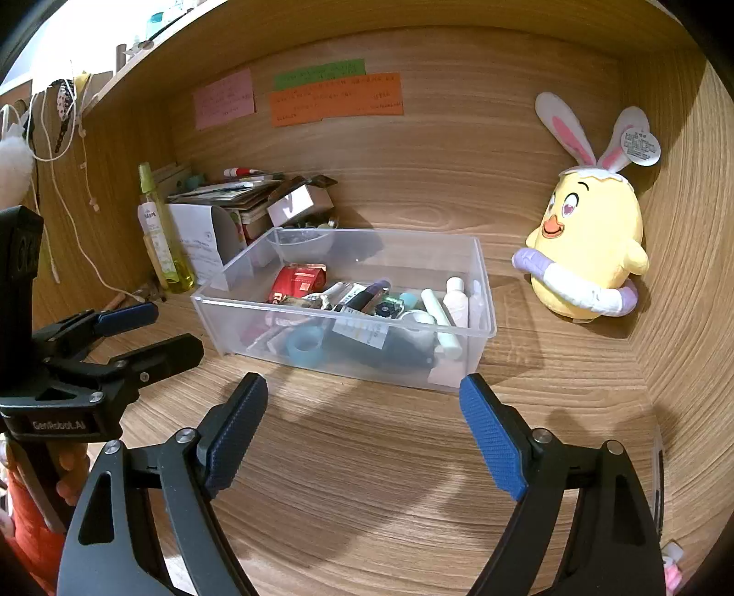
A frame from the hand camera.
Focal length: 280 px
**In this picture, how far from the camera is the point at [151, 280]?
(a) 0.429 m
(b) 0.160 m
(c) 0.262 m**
(a)

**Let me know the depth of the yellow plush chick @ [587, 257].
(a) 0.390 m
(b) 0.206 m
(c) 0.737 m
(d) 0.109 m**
(b)

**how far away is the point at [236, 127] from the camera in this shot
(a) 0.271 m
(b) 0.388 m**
(b)

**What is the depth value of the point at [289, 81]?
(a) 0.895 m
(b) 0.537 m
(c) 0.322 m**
(c)

